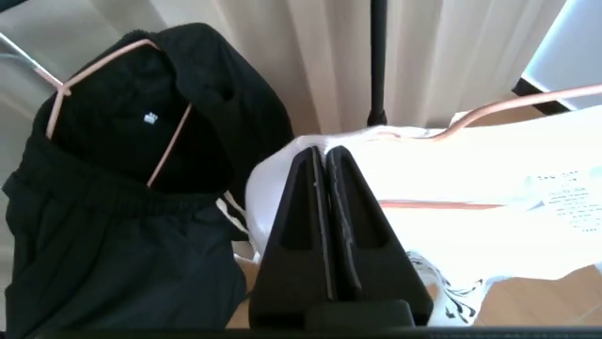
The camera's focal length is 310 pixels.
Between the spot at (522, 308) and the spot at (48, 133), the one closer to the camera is the spot at (48, 133).
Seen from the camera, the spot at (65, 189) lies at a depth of 26.2 centimeters.
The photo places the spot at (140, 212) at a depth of 32.2 centimeters.
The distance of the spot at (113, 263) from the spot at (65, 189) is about 9.0 centimeters.
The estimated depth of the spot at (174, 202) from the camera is 33.9 centimeters.
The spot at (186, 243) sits 38.3 centimeters from the camera.
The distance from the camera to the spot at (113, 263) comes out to 30.6 centimeters.
